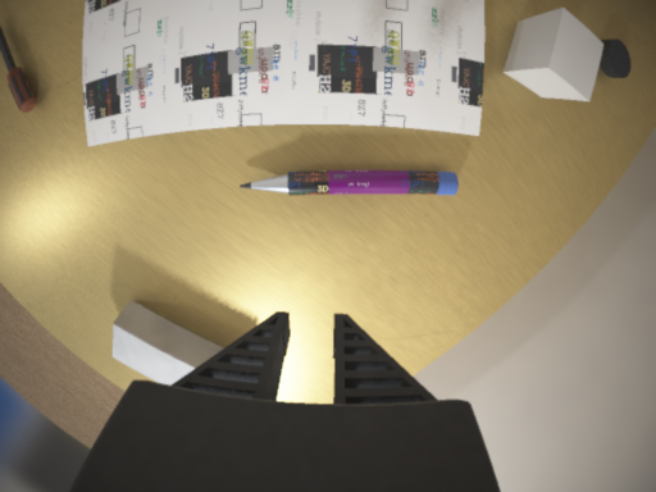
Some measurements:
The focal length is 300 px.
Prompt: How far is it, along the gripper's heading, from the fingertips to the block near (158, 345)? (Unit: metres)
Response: Around 0.049 m forward.

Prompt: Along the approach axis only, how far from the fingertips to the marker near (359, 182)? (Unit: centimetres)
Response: About 6.4 cm along the axis.

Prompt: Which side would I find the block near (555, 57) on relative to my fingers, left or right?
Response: Right, that's it.

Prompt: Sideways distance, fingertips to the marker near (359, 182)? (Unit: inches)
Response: Close to 0.9 in to the right.

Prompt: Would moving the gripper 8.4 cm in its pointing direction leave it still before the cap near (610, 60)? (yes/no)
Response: no

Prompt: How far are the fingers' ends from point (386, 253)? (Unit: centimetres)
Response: 9.2 cm in a straight line.

